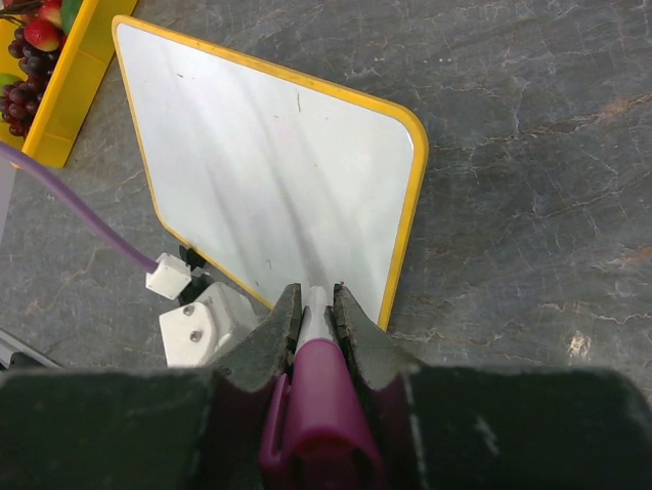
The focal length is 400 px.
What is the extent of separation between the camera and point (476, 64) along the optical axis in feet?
1.058

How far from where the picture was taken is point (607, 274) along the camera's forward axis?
0.266 metres

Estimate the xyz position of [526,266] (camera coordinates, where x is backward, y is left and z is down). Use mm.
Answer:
(-289, -146, 15)

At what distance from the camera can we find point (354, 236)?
9.75 inches

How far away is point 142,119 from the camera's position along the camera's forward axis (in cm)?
36.6

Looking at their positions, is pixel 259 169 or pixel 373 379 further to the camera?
pixel 259 169

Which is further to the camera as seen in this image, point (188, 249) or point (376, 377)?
point (188, 249)

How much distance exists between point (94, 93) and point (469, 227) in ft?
1.842

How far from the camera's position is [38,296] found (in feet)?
1.972

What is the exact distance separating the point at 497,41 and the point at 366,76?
112 millimetres

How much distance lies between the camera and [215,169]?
12.59 inches

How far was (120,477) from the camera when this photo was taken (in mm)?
29

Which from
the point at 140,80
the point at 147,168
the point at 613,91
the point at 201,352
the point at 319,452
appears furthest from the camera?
the point at 147,168

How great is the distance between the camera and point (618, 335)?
25.9 cm

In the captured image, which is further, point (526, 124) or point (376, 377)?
point (526, 124)

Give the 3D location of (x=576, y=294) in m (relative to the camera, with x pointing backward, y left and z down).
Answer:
(-0.272, -0.172, 0.034)

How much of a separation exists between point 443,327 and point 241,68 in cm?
23.5

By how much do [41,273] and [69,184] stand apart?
14.5cm

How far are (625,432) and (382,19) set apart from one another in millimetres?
405

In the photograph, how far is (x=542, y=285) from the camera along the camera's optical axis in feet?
0.929

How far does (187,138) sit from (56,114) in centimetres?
35.5

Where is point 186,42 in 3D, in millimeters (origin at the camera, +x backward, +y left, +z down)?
(-271, 95, -138)

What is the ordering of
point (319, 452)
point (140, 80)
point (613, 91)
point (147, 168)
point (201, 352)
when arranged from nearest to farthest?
point (319, 452), point (201, 352), point (613, 91), point (140, 80), point (147, 168)
